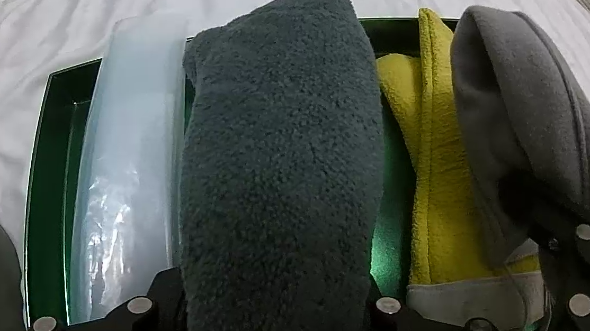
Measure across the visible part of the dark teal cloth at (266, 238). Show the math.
True size ≈ 4.6 cm
Edge pixels: (180, 235), (371, 243)
Size in the image = √((371 - 180)² + (243 - 235)²) = 191 px
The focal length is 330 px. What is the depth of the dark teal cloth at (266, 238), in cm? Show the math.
Distance from the camera = focal length · true size / size in the image = 330 · 4.6 / 191 = 7.9 cm
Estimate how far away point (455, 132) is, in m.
0.12
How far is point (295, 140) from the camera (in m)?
0.07
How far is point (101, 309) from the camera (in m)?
0.10
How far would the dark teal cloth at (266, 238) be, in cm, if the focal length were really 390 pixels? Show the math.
Distance from the camera = focal length · true size / size in the image = 390 · 4.6 / 191 = 9.4 cm
